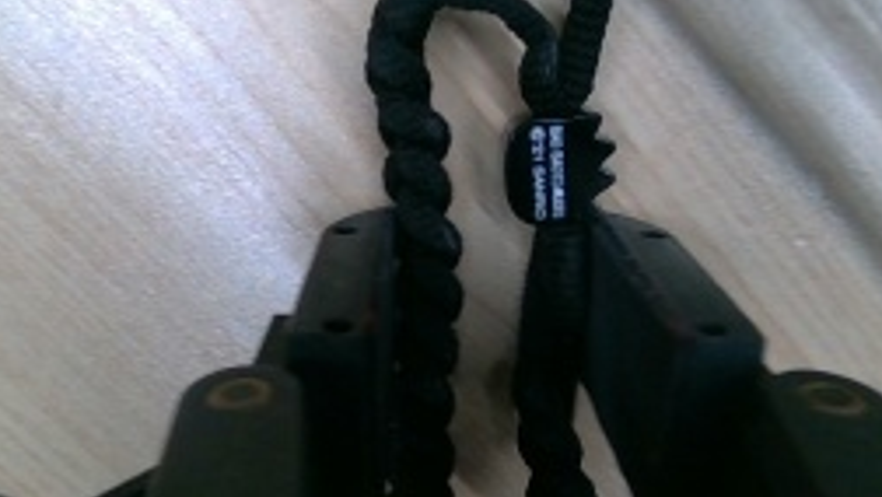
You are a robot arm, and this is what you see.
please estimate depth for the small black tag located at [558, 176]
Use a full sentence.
Along the camera's viewing axis, the small black tag located at [558, 176] is 8.7 cm out.
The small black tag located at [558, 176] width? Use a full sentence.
Side to side, the width of the small black tag located at [558, 176] is about 1.2 cm.
